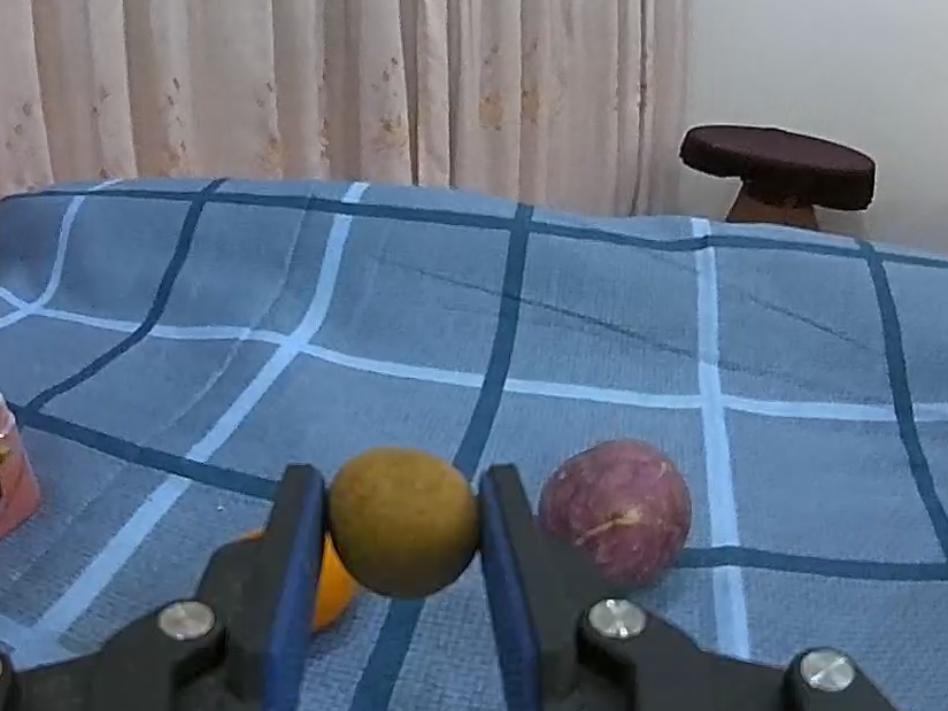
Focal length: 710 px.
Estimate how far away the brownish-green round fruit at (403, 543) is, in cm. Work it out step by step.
True size ~ 2.5 cm
Edges: (403, 449), (403, 597)
Size in the image = 597 - 449 = 148 px
Distance from the camera = focal length * true size / size in the image = 710 * 2.5 / 148 = 12.0 cm
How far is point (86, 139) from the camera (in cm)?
108.6
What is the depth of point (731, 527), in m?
0.23
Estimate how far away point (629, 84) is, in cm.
211.2
